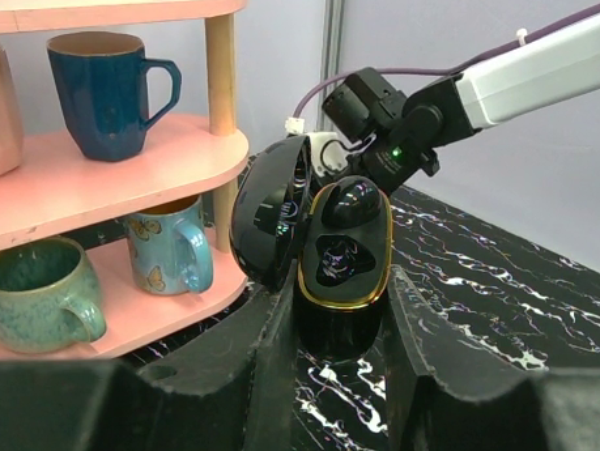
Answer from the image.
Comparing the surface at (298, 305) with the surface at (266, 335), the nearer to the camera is the surface at (266, 335).
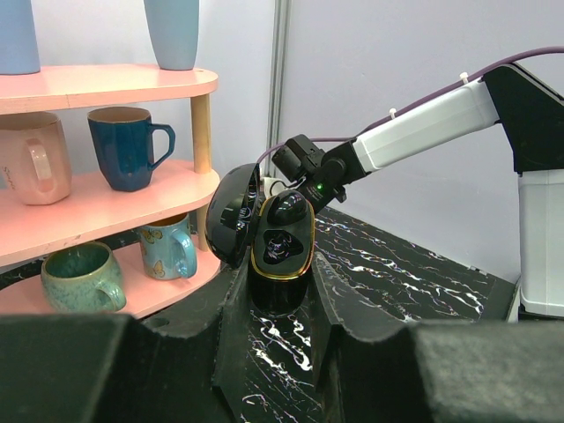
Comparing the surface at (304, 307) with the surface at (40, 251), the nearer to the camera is the surface at (40, 251).
